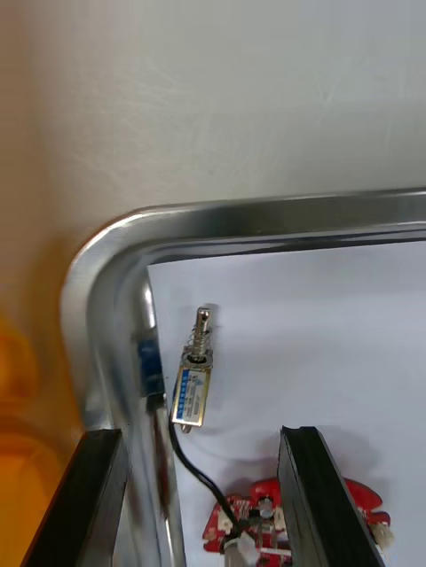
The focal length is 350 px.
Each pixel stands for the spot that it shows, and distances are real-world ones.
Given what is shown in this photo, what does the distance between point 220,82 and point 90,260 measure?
0.257ft

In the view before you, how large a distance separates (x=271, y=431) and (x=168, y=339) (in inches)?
2.74

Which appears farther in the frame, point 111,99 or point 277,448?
point 277,448

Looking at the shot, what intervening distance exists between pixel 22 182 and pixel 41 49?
4.7cm

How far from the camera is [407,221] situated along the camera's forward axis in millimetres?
115

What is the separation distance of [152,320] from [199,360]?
0.026 m

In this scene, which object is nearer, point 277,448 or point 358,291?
point 358,291

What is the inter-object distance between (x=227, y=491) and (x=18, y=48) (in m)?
0.213

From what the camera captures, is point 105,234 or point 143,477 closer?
point 105,234

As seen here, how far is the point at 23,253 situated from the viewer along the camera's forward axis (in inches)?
5.51

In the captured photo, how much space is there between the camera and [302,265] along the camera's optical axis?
14.4cm

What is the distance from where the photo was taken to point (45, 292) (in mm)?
145

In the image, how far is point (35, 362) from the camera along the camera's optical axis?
15.3 cm

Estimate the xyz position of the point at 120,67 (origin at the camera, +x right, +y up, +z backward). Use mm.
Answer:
(-30, 74, -123)

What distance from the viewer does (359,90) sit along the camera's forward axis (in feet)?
0.419

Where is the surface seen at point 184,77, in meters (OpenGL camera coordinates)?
(-0.007, 0.071, -0.124)

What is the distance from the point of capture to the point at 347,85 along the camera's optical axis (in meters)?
0.127

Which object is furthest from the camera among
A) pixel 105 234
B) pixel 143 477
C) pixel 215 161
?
pixel 143 477

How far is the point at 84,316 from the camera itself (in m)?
0.117

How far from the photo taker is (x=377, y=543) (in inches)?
6.87

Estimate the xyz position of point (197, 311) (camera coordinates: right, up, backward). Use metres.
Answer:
(-0.003, -0.015, -0.144)

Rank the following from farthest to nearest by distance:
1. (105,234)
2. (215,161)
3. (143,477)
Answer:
1. (143,477)
2. (215,161)
3. (105,234)

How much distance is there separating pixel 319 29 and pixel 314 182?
0.052 metres
